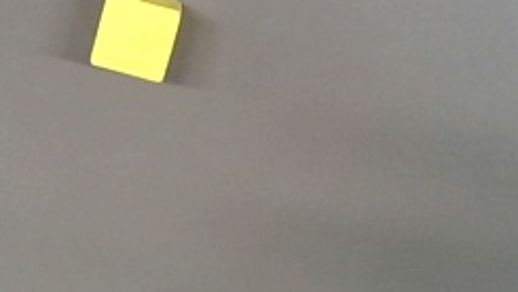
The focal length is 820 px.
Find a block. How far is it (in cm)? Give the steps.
Pixel: (138, 34)
Endpoints: (97, 22), (179, 45)
Span in the image = sqrt((179 - 97)^2 + (45 - 22)^2) = 85 px
Physical span ≈ 5.5 cm
Depth = focal length * physical span / span in the image = 820 * 5.5 / 85 = 53.1 cm
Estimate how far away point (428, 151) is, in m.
0.59
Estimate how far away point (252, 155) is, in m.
0.60
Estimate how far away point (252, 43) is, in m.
0.58
